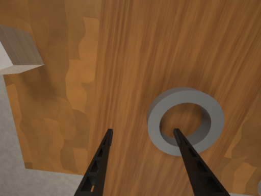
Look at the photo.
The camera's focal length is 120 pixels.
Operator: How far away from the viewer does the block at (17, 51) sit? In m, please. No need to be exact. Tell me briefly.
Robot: The distance between the lens and the block at (17, 51) is 0.15 m.
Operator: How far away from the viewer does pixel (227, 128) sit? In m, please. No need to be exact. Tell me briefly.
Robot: The distance between the lens and pixel (227, 128) is 0.20 m.
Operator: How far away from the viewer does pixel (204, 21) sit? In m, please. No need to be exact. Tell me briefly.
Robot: The distance between the lens and pixel (204, 21) is 0.15 m.
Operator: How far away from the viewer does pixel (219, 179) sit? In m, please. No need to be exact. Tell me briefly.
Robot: The distance between the lens and pixel (219, 179) is 0.23 m.
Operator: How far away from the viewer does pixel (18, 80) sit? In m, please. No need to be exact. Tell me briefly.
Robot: The distance between the lens and pixel (18, 80) is 0.19 m.
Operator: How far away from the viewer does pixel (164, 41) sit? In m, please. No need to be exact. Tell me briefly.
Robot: The distance between the lens and pixel (164, 41) is 0.16 m.
